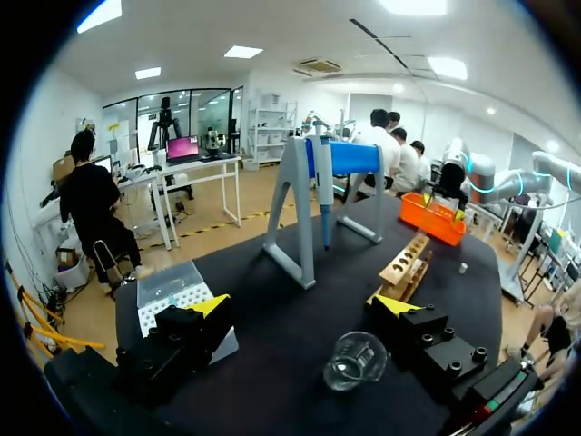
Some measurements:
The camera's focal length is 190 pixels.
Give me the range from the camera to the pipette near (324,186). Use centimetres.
It's 31.5 cm away.

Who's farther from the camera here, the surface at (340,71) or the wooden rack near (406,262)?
The surface at (340,71), it's more distant.

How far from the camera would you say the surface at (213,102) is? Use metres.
Depth: 4.317 m.

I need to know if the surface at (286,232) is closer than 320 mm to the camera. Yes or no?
no

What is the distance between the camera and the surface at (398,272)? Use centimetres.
Close to 30.2 cm.

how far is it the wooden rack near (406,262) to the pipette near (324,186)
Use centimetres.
Estimated: 21.9 cm.

